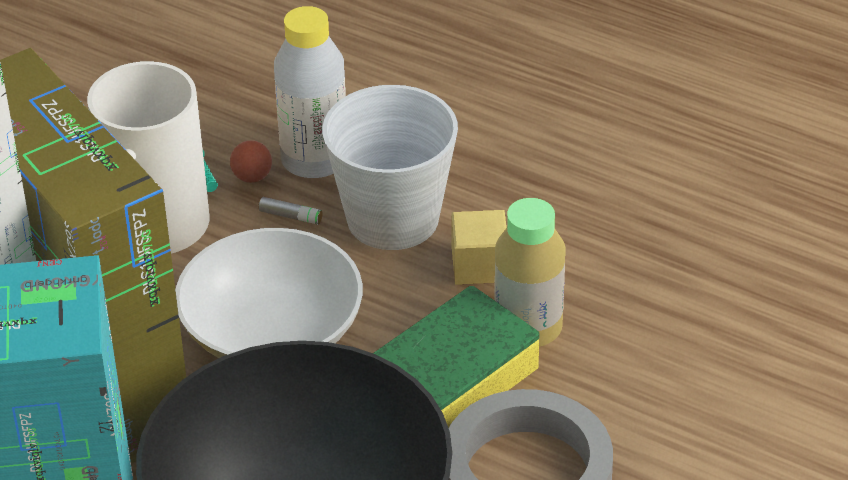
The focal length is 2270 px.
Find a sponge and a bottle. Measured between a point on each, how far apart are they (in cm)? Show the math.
Sponge: pixel (466, 351), depth ~ 143.9 cm
Bottle: pixel (306, 90), depth ~ 155.8 cm
Difference in the image plane ~ 20.4 cm
Depth difference = 155.8 - 143.9 = 11.9 cm
Distance = sqrt(difference in the image plane**2 + depth difference**2) = sqrt(20.4**2 + 11.9**2) = 23.6 cm
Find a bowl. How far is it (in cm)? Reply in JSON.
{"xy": [268, 291], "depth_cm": 152.3}
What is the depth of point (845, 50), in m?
1.710
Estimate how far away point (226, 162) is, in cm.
162.6
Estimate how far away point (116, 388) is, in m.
1.285
